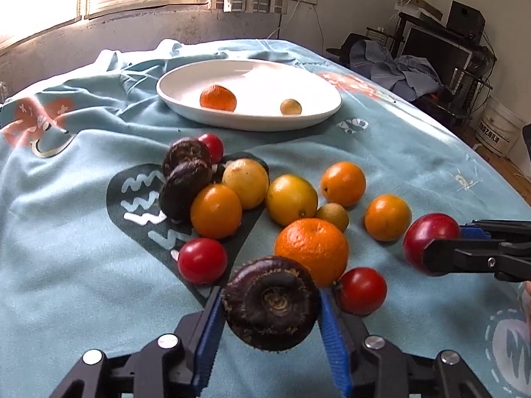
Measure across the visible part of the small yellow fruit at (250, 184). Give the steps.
Physical size ~ 3.8 cm
Edge pixels: (231, 161), (263, 200)
Size in the image = sqrt((263 - 231)**2 + (200 - 161)**2) = 50 px
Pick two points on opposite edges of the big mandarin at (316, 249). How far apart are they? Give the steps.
Physical size ~ 4.3 cm
Edge pixels: (286, 226), (345, 270)
Size in the image = sqrt((345 - 286)**2 + (270 - 226)**2) = 74 px
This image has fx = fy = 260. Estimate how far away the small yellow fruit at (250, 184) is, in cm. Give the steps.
Depth = focal length * physical size / size in the image = 260 * 3.8 / 50 = 19.8 cm
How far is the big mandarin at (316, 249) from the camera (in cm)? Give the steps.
Depth = focal length * physical size / size in the image = 260 * 4.3 / 74 = 15.1 cm
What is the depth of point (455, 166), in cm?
30.0
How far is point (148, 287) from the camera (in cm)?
14.8
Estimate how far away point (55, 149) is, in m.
0.230
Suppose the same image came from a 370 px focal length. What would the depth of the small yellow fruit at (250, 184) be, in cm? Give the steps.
Depth = focal length * physical size / size in the image = 370 * 3.8 / 50 = 28.1 cm
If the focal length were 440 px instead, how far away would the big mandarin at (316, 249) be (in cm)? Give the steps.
Depth = focal length * physical size / size in the image = 440 * 4.3 / 74 = 25.6 cm
